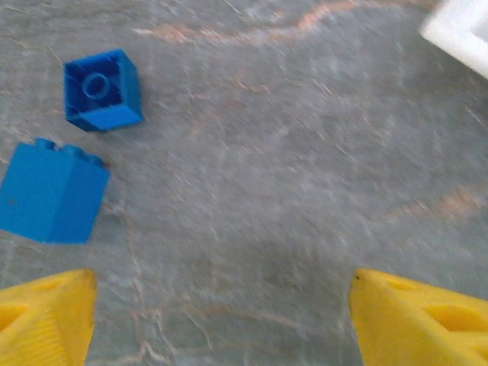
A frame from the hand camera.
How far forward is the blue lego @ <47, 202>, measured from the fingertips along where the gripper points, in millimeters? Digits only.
49
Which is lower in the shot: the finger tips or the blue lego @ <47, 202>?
the finger tips
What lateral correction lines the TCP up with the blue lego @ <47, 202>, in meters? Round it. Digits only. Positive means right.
-0.07
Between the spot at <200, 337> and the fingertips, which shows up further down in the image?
the spot at <200, 337>
